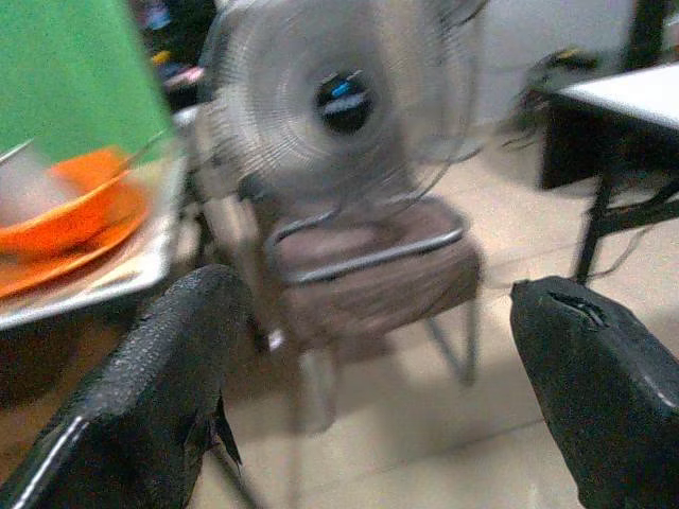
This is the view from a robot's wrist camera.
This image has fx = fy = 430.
how far away is point column 321, row 226 from the camera in this shot
Reply in plain English.
In camera coordinates, point column 321, row 226 has a depth of 34.2 inches.

distance from camera to point column 25, row 199? Reply in plain English.
From the lens, point column 25, row 199 is about 16.1 inches away.

Work out how far the tray at column 116, row 282 is from the camera's viewpoint. Reply in plain English.
The tray at column 116, row 282 is at a depth of 14.5 inches.

Distance between the tray at column 116, row 282 and point column 25, row 199 please
Reply in plain English.
Measured in 3D, the distance from the tray at column 116, row 282 to point column 25, row 199 is 5.5 inches.

Range to point column 604, row 336? Reply in plain English.
Along the camera's viewing axis, point column 604, row 336 is 2.8 inches out.

camera to point column 413, row 120 distance pls
Reply in plain English.
Point column 413, row 120 sits 27.2 inches from the camera.

Camera-to-point column 378, row 89 range? Reply in plain English.
From the viewpoint of this photo, point column 378, row 89 is 26.1 inches away.

